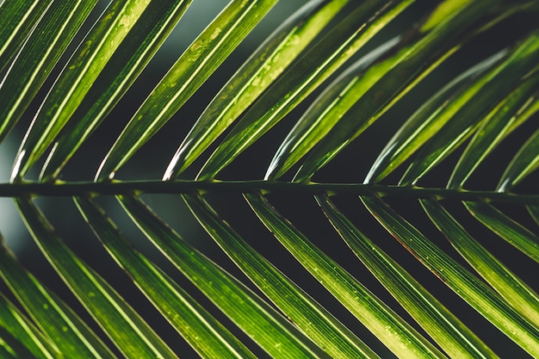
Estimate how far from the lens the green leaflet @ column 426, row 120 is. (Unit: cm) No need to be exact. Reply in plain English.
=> 54 cm from the camera.
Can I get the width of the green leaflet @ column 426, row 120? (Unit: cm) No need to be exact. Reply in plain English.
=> My estimate is 2 cm.
